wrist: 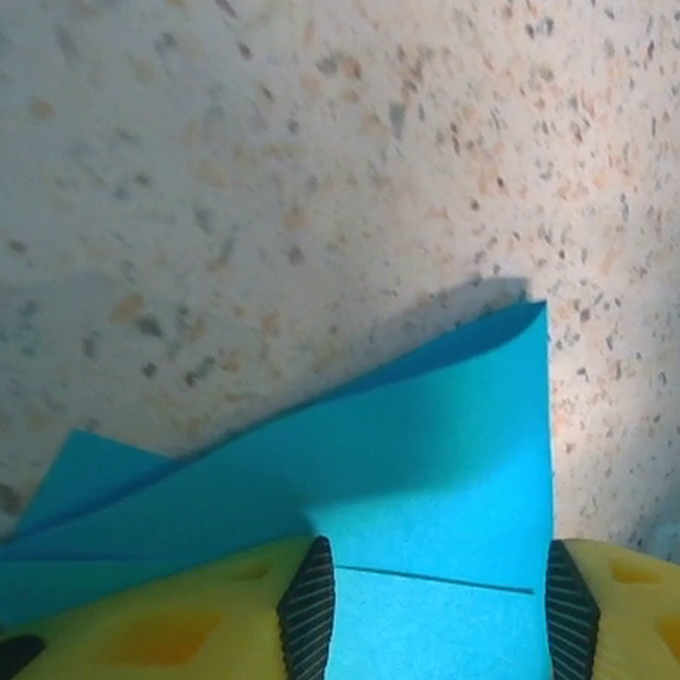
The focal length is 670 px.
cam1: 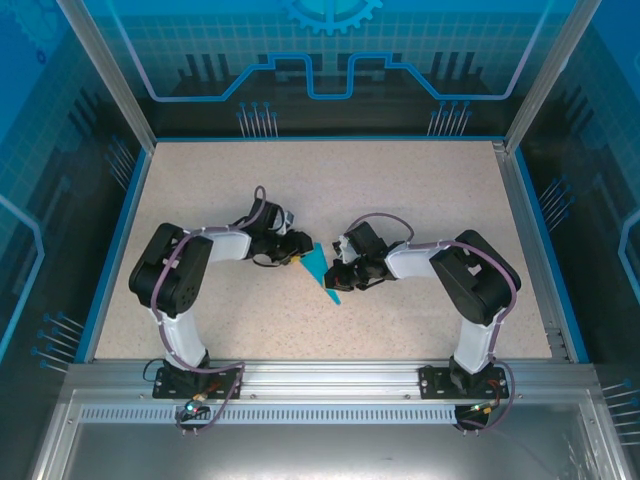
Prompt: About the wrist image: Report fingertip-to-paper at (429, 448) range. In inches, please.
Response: 0.7

